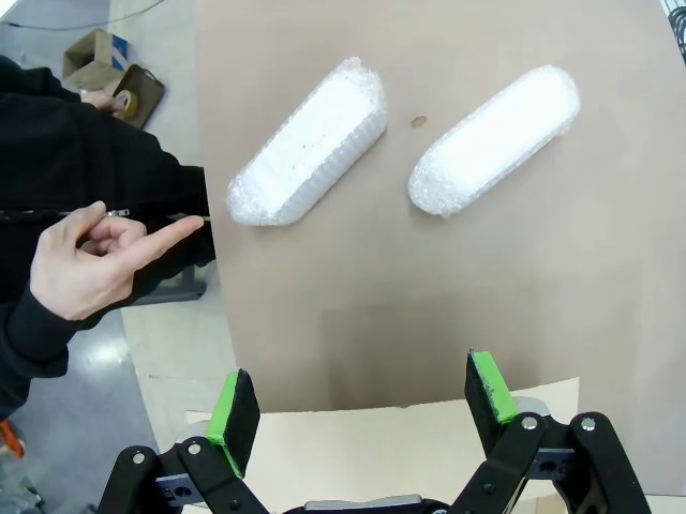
Q1. What is the direct line distance between the surface at (525, 35) and the surface at (473, 499) in m? A rough figure will do.
A1. About 0.42 m.

Q2. From the camera's point of view, how much farther is the surface at (59, 62) than the surface at (313, 225) in m? A rough figure will do.
A2. I'd say 1.16 m.

Q3. Estimate how far from the lens the surface at (525, 35) is. Use m. A rough figure will do.
A3. About 0.33 m from the camera.

